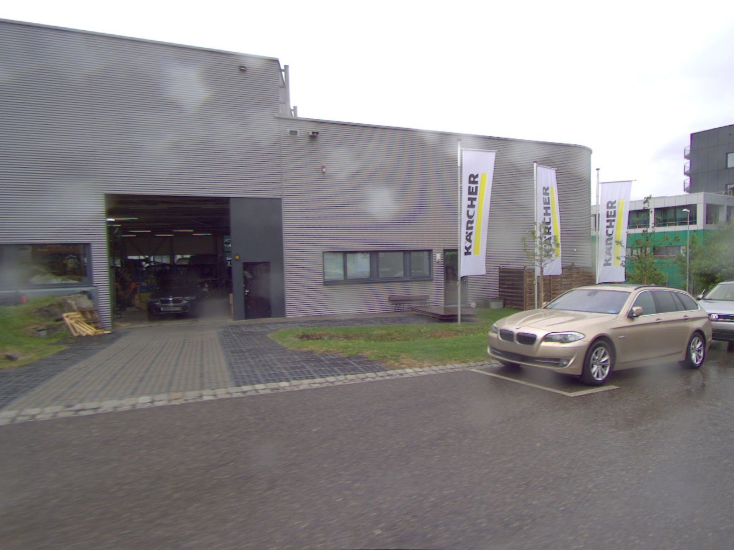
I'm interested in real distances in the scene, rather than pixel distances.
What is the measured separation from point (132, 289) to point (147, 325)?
8280 mm

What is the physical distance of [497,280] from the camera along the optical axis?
20.6 meters

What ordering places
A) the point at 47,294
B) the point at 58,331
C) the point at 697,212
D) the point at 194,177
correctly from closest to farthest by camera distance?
the point at 58,331 < the point at 47,294 < the point at 194,177 < the point at 697,212

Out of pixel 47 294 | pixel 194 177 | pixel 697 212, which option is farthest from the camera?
pixel 697 212

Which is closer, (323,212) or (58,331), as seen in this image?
(58,331)

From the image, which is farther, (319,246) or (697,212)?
(697,212)

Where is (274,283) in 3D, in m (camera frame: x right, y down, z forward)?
(-3.59, 0.31, 17.85)

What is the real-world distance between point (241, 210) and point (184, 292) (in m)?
3.96

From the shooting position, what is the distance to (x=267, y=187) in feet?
57.8

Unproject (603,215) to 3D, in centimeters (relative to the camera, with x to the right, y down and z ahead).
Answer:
(971, -236, 1806)

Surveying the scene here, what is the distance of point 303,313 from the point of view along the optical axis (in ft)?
58.7

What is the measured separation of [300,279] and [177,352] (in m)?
9.59

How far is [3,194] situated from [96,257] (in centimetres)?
309

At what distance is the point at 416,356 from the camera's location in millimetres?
8054

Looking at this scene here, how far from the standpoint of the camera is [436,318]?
1560cm

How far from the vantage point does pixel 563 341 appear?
248 inches

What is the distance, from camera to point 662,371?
7.28 m

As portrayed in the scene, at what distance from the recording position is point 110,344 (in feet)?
34.1

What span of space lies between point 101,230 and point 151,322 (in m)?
3.41

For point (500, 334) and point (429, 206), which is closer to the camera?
point (500, 334)

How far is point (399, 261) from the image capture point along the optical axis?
19.7 meters

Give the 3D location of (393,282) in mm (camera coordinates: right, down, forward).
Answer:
(1157, 290, 19493)

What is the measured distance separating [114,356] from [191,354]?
1.29 meters
